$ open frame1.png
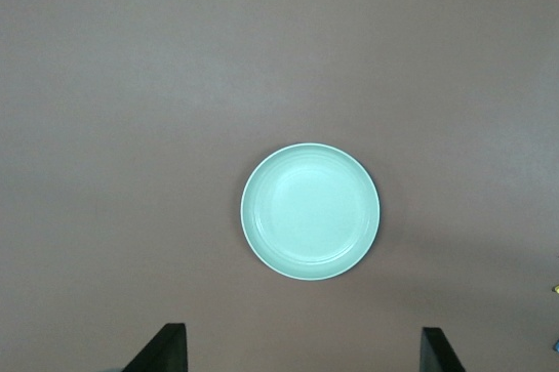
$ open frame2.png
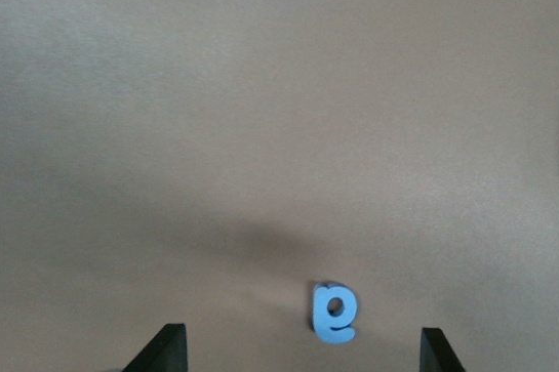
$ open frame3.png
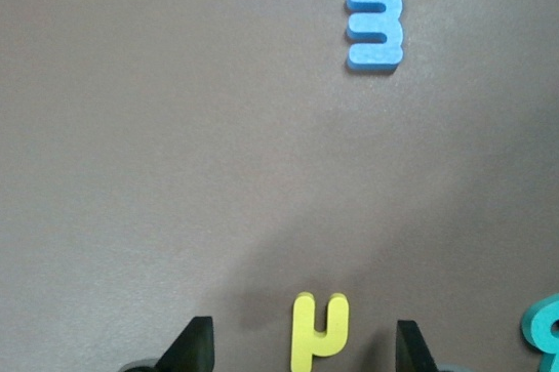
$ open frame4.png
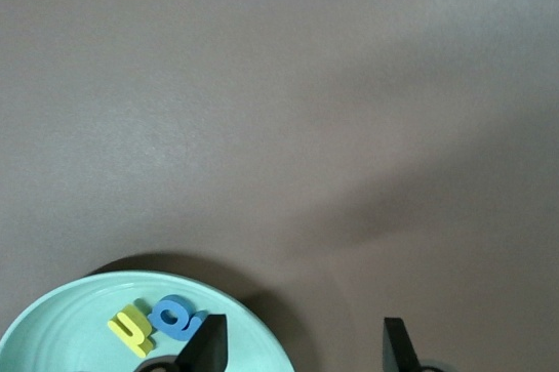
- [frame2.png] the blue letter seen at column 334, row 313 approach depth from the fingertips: 2.4 in
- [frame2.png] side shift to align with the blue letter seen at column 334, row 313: 0.5 in to the right
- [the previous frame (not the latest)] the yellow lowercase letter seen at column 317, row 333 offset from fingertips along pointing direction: 0.2 in
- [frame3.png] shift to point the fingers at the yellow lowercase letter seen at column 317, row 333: 0.2 in to the right, 0.1 in up
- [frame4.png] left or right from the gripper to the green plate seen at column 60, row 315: left
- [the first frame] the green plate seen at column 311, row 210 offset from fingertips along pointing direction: 16.8 in
